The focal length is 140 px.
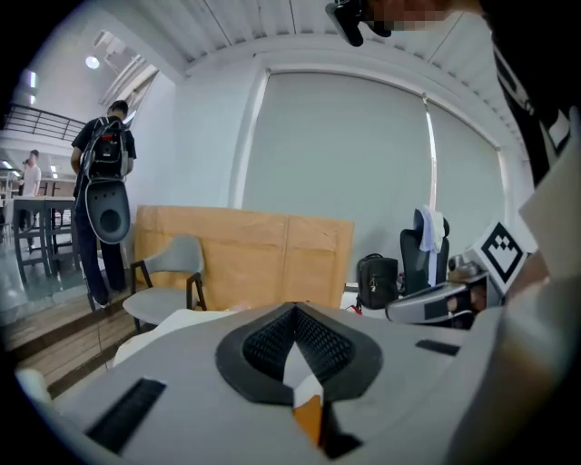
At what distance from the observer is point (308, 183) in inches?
40.85

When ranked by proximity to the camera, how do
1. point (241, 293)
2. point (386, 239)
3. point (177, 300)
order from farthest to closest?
point (386, 239) → point (241, 293) → point (177, 300)

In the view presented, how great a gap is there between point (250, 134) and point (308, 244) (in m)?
1.062

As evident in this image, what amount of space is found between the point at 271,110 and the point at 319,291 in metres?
1.585

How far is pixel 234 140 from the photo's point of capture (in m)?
0.889

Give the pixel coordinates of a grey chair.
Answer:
(168, 272)

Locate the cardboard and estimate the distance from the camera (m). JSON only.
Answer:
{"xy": [245, 255], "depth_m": 0.890}

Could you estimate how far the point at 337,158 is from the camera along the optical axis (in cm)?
100.1

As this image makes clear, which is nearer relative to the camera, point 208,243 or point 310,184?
point 208,243

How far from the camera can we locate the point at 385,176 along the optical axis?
3.211 feet

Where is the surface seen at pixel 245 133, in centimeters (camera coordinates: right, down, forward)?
(-40.0, -83.2, 97.0)

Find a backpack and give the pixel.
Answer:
(103, 173)

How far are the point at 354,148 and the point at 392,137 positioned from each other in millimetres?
422

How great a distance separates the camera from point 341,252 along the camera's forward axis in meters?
0.827

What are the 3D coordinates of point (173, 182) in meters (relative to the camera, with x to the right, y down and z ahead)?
(-1.087, -0.463, 0.973)

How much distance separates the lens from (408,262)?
680 mm

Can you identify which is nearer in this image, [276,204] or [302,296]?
[302,296]

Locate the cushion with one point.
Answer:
(310,419)

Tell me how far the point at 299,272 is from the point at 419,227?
2.740 ft

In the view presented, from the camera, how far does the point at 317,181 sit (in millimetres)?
1031

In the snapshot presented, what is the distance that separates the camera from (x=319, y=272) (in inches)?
33.36
